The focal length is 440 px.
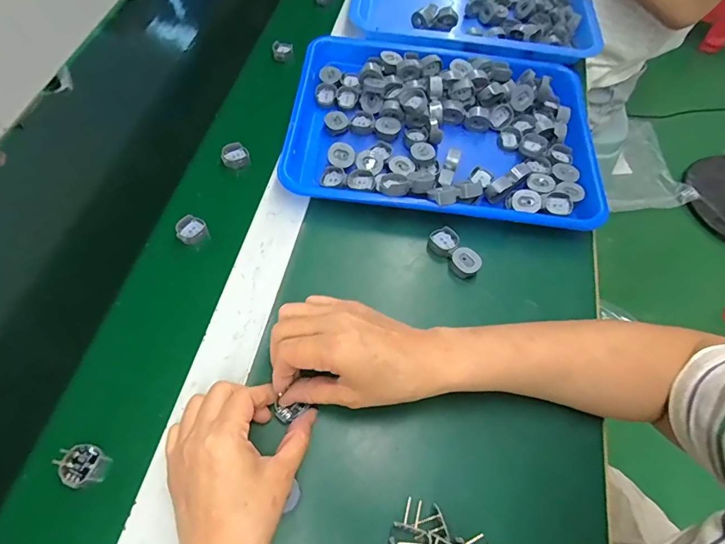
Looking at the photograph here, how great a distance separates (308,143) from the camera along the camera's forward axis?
0.48 metres

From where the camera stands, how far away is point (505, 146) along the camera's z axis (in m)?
0.50

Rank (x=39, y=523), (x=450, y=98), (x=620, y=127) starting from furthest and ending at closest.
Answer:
(x=620, y=127), (x=450, y=98), (x=39, y=523)

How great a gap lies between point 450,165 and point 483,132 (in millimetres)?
83

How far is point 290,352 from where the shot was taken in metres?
0.32

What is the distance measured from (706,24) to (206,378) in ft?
7.01

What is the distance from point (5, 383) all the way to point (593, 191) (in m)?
0.75

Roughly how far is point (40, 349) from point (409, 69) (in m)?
0.65

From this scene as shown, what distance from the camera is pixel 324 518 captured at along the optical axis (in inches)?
12.83

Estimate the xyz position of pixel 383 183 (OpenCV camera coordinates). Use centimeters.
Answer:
(2.0, -9.0, 44.2)

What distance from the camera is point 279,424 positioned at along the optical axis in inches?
13.63

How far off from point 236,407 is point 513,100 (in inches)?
16.96

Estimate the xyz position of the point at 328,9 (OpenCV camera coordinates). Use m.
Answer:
(-0.051, -0.387, 0.642)

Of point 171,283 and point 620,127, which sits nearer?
point 171,283

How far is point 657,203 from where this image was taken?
55.28 inches

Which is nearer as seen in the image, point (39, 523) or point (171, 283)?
point (39, 523)

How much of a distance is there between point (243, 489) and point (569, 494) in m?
0.25

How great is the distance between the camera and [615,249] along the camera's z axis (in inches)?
57.77

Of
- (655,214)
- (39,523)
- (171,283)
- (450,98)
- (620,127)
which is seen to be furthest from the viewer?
(655,214)

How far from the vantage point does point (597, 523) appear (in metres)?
0.34

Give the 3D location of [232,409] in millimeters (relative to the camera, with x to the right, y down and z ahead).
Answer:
(-90, 95, 303)

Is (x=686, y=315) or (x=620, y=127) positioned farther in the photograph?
(x=686, y=315)

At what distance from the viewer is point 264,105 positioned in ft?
1.76
